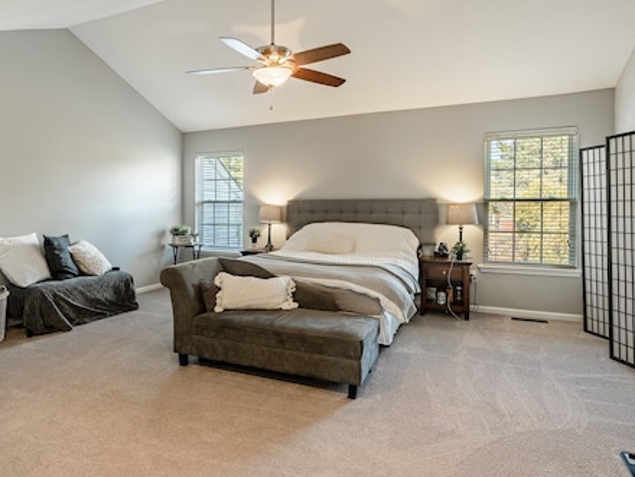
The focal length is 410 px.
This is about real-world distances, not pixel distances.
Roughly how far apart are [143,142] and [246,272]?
3.58m

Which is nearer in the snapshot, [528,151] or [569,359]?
[569,359]

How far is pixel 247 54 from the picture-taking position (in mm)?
3183

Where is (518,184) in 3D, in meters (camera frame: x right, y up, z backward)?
(2.46, 0.69, -5.41)

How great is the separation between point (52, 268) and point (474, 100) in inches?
220

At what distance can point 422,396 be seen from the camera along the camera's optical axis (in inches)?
123

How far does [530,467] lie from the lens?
2.37 meters

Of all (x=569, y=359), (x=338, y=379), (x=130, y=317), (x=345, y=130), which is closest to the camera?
(x=338, y=379)

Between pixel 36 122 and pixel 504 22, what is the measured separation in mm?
5339

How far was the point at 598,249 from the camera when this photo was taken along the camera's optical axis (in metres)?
4.73

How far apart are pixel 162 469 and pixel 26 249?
3.61 metres

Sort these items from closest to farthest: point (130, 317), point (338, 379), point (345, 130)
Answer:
point (338, 379), point (130, 317), point (345, 130)

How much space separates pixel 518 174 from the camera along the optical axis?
5.41 m

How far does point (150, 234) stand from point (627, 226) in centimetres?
599

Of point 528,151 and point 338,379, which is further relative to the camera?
point 528,151

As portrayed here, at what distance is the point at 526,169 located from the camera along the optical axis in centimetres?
538

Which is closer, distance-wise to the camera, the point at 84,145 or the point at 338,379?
the point at 338,379

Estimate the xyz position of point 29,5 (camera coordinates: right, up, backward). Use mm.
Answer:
(-2335, 1887, -3009)

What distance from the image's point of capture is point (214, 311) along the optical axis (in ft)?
11.6

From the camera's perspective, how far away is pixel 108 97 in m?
5.60

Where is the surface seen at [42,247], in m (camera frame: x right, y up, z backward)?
(-3.32, -0.11, -4.68)

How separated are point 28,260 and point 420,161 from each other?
5.03 meters

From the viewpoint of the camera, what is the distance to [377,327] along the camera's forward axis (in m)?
3.38
